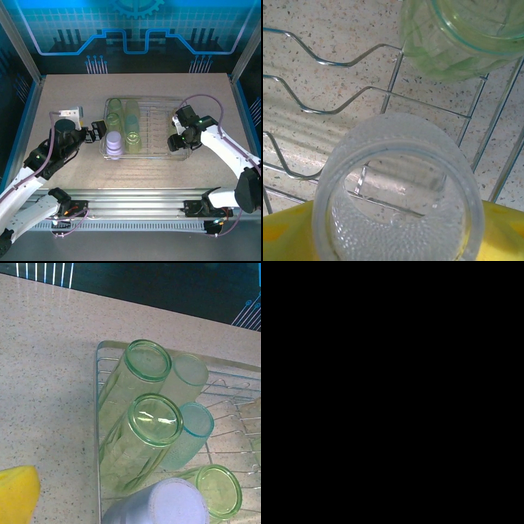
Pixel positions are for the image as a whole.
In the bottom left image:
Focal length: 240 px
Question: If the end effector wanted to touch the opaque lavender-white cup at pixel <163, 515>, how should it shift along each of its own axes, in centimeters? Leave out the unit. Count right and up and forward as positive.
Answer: [0.8, -10.5, 5.9]

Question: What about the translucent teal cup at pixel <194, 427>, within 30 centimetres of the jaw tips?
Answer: yes

